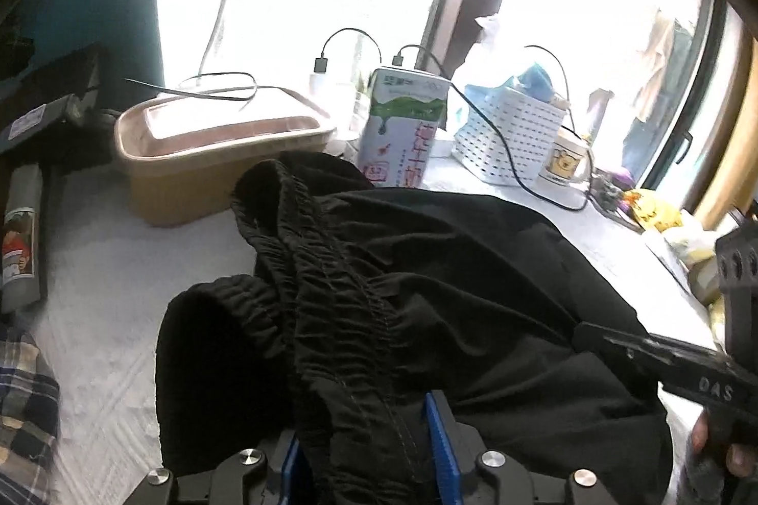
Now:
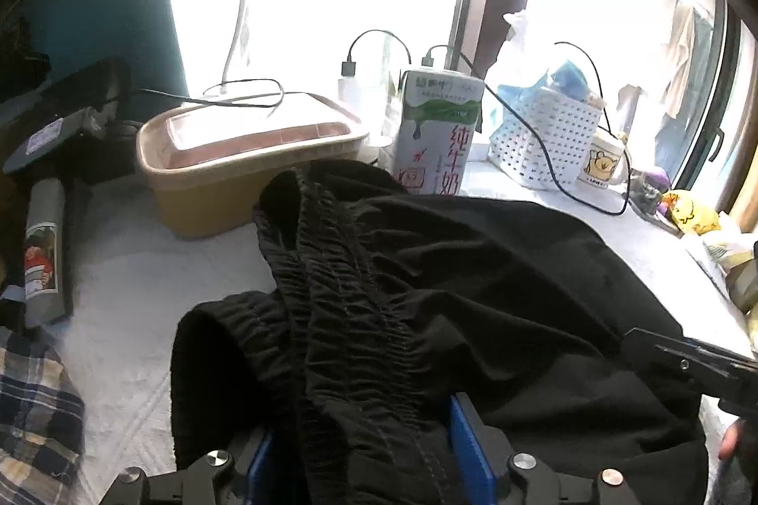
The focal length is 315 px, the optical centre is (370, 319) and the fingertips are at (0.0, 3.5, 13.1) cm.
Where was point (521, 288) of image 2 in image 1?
[489, 274]
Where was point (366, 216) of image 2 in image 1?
[337, 210]
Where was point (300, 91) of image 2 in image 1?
[272, 86]
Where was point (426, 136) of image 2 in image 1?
[391, 131]
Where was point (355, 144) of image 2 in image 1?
[323, 138]
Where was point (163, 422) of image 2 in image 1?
[136, 400]
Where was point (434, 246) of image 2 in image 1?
[404, 237]
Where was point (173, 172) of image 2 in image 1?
[151, 160]
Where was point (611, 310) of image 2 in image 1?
[570, 297]
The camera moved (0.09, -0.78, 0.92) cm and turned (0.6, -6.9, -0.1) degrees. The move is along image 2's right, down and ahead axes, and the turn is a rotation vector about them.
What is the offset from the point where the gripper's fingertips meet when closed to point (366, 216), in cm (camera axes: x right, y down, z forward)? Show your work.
Same point in image 1: (337, 210)
Lens distortion: small
Corrected for the turn = (337, 210) rotated by (-0.6, 6.9, 0.1) degrees = (375, 214)
Shift in x = 375 − 366 = 9 px, too small to triangulate
Estimated depth ≈ 16.2 cm
Right of the camera ≈ -0.2 cm
Down from the camera ≈ -5.5 cm
Offset = (right, down, depth) − fingertips = (-0.2, -5.5, 16.2) − (0.0, 3.5, 13.1) = (-0.2, -9.0, 3.1) cm
Would the fingertips close on that exact spot? no
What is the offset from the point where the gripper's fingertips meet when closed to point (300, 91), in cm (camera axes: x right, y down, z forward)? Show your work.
Same point in image 1: (272, 86)
Lens distortion: too large to triangulate
Estimated depth ≈ 21.5 cm
Right of the camera ≈ -6.1 cm
Down from the camera ≈ -19.7 cm
Offset = (right, down, depth) − fingertips = (-6.1, -19.7, 21.5) − (0.0, 3.5, 13.1) = (-6.1, -23.2, 8.4) cm
Would the fingertips close on that exact spot? no
